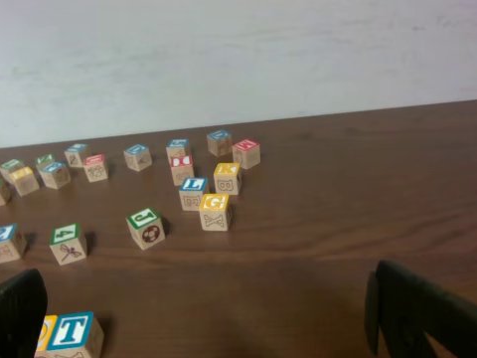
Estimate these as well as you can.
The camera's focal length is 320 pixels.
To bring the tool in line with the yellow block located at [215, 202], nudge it right.
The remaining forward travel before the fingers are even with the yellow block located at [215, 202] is 24.3 cm.
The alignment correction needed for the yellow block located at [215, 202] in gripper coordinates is 1.3 cm to the right and 10.3 cm down.
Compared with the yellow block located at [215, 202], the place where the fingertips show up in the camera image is lower.
